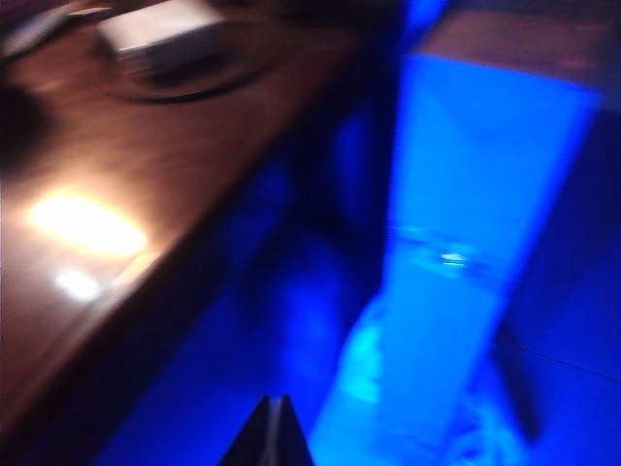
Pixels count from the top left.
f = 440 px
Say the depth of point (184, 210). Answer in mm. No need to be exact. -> 259 millimeters
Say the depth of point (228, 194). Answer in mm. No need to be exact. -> 269 millimeters
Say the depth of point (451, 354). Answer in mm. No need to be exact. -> 503 millimeters
